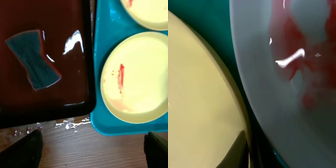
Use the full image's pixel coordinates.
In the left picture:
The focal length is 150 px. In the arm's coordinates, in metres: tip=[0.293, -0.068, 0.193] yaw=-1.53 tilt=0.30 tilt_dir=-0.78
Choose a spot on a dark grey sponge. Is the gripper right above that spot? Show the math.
Dark grey sponge: at (33, 58)
Spot straight below the gripper: (70, 76)
Offset right in the picture ~ -0.059 m
Offset up in the picture ~ 0.034 m
Picture right, in the arm's axes = (cos(yaw), sin(yaw)) = (cos(-1.53), sin(-1.53)) = (0.041, -0.999)
Picture up, in the arm's axes = (-sin(yaw), cos(yaw)) = (0.999, 0.041)
Move = offset right * picture right + offset up * picture up = -0.059 * (0.041, -0.999) + 0.034 * (0.999, 0.041) = (0.032, 0.060) m
Target = tip + move = (0.293, -0.068) + (0.032, 0.060) = (0.325, -0.008) m
Distance to move = sqrt(0.032**2 + 0.060**2) = 0.068 m
Lined up (within 0.02 m)? 0.068 >= 0.02, so no
